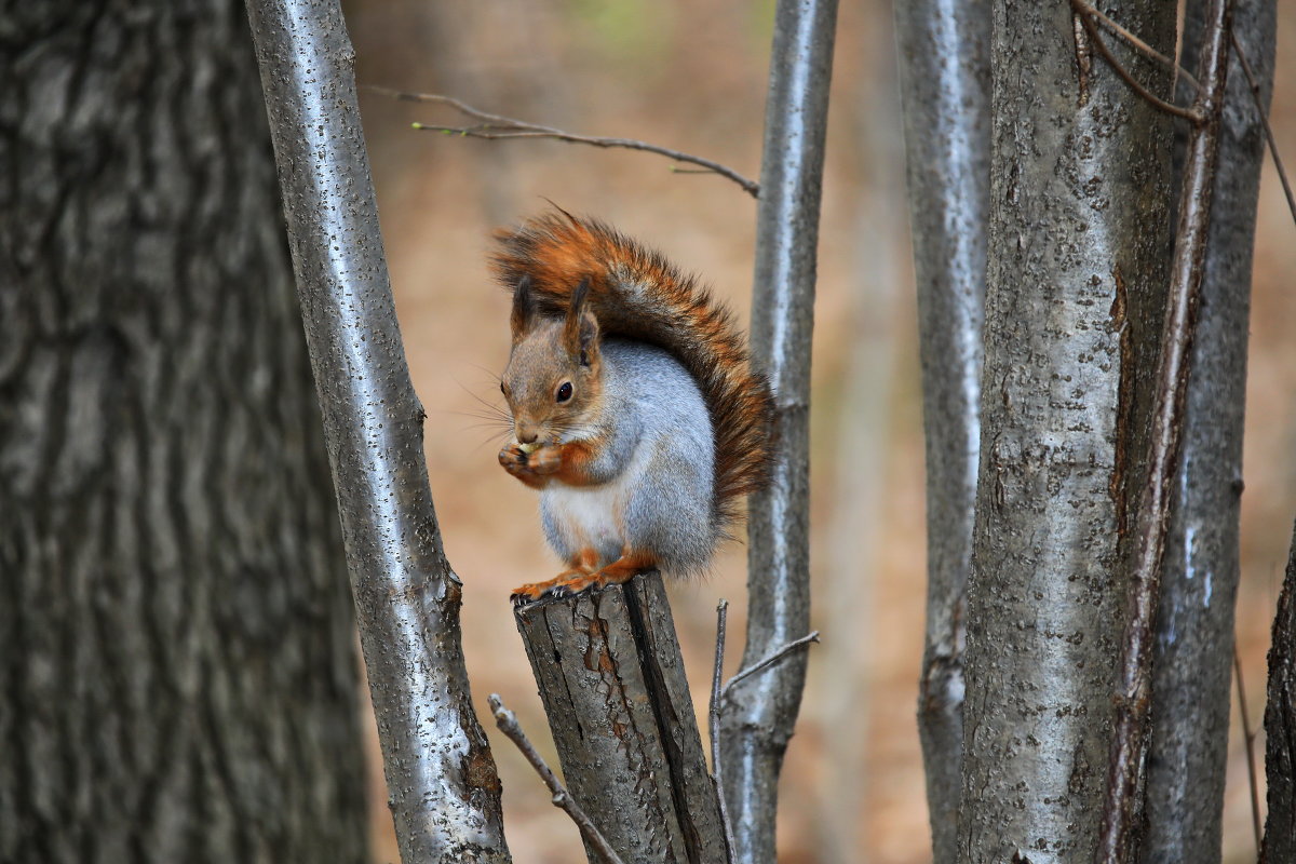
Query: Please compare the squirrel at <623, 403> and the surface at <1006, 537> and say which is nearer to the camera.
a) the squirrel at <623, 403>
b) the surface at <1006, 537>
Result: b)
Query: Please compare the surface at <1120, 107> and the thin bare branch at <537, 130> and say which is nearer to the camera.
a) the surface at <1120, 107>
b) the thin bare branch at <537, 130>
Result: a)
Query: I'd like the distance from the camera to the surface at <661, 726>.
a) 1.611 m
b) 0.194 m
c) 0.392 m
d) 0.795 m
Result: d)
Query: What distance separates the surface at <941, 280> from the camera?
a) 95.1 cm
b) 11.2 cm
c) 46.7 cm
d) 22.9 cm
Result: a)
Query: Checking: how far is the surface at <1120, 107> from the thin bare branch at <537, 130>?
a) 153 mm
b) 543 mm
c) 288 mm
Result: c)
